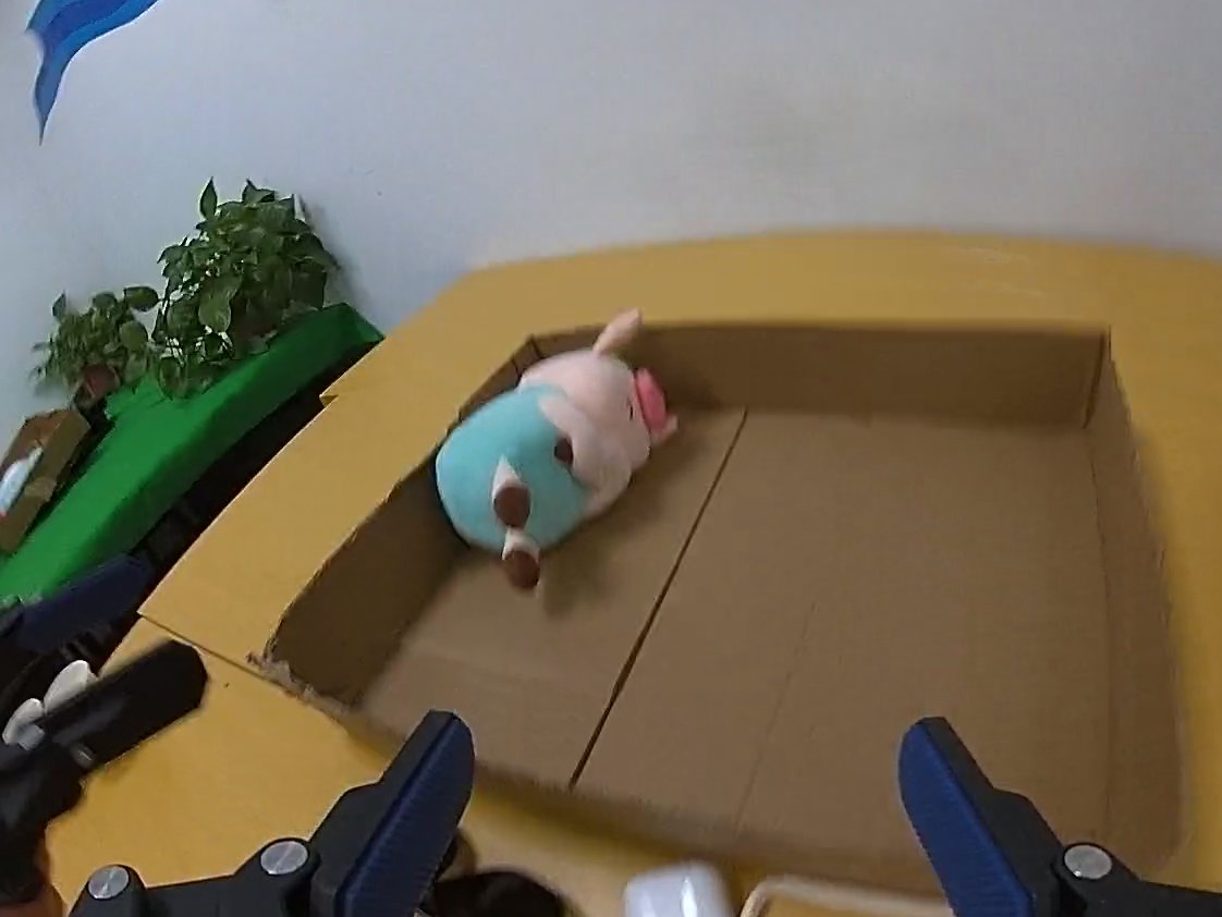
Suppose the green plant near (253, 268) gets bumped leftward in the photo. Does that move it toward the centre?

No.

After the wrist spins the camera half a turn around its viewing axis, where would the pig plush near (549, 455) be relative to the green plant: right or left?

Left.

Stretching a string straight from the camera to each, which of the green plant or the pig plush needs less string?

The pig plush.

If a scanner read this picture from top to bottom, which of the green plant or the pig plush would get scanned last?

The pig plush.

